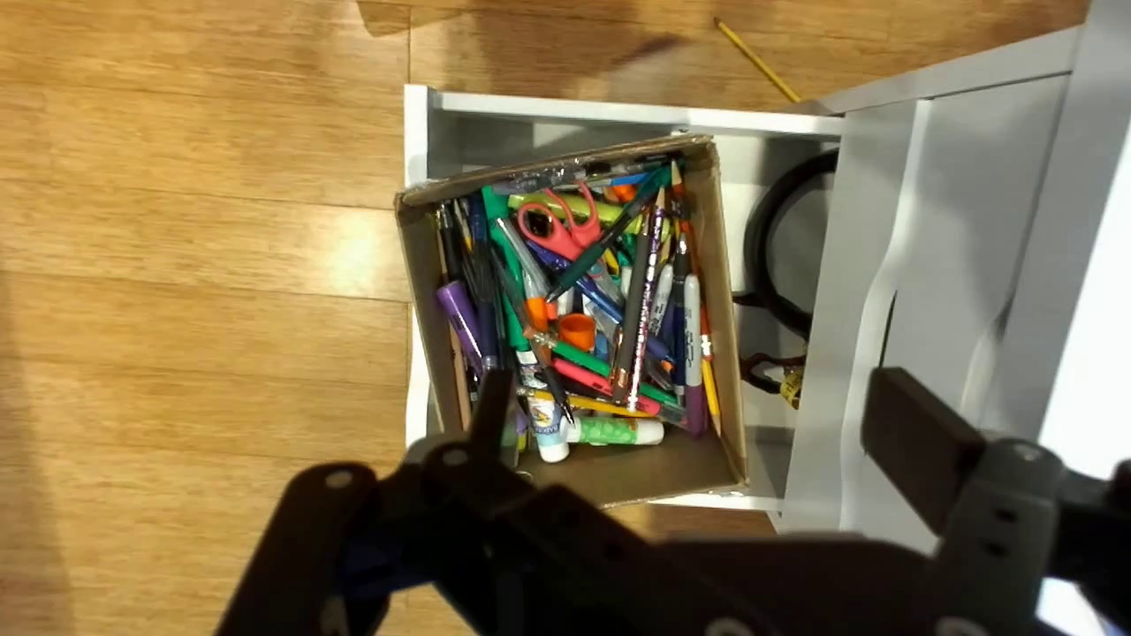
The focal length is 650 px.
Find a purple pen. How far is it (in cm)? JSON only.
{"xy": [453, 299], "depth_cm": 44.3}
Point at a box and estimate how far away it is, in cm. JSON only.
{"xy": [614, 473], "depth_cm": 48.4}
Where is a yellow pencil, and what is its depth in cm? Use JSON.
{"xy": [732, 36], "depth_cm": 90.9}
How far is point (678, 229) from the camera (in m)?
0.460
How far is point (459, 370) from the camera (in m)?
0.467
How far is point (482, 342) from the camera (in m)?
0.454
